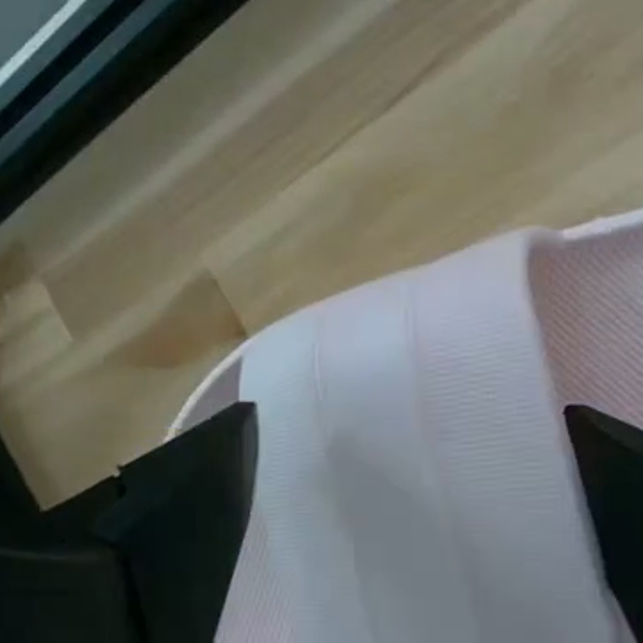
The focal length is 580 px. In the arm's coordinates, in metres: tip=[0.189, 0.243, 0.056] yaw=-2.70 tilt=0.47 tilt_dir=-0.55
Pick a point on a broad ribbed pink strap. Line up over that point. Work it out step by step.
Broad ribbed pink strap: at (408, 445)
Going straight down, the gripper lands at: (412, 427)
Offset right in the image ~ -0.001 m
Offset up in the image ~ -0.004 m
Image right, in the arm's axes = (cos(yaw), sin(yaw)) = (cos(-2.70), sin(-2.70)) = (-0.904, -0.427)
Image up, in the arm's axes = (-sin(yaw), cos(yaw)) = (0.427, -0.904)
Move = offset right * image right + offset up * image up = -0.001 * (-0.904, -0.427) + (-0.004) * (0.427, -0.904) = (-0.001, 0.004) m
New position = tip + move = (0.189, 0.243) + (-0.001, 0.004) = (0.188, 0.247) m
Length of the move = sqrt((-0.001)**2 + 0.004**2) = 0.004 m
Lined up already (within 0.02 m)? 0.004 < 0.02, so yes
